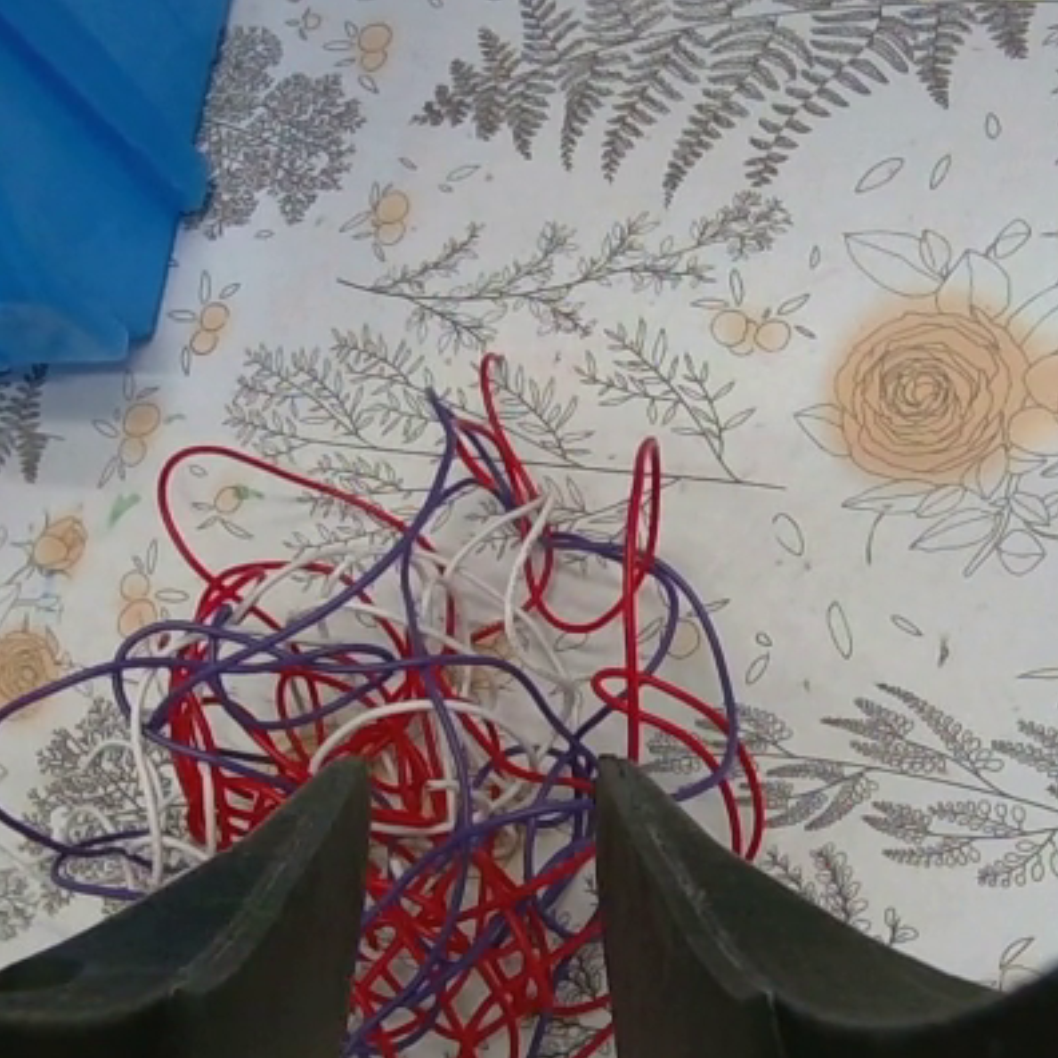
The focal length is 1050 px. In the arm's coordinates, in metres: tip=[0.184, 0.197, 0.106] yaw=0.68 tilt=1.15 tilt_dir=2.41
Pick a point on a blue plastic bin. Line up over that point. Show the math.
Blue plastic bin: pixel (36, 118)
Going straight down, the gripper lands at: (631, 833)
Offset right in the image ≈ -0.125 m
Offset up in the image ≈ 0.171 m
Image right, in the arm's axes = (cos(yaw), sin(yaw)) = (cos(0.68), sin(0.68)) = (0.778, 0.629)
Image up, in the arm's axes = (-sin(yaw), cos(yaw)) = (-0.629, 0.778)
Move = offset right × image right + offset up × image up = -0.125 × (0.778, 0.629) + 0.171 × (-0.629, 0.778) = (-0.205, 0.054) m
Goal = tip + move = (0.184, 0.197) + (-0.205, 0.054) = (-0.021, 0.251) m
Distance to move = √((-0.205)² + 0.054²) = 0.212 m
Lined up already (within 0.02 m)? 0.212 ≥ 0.02, so no
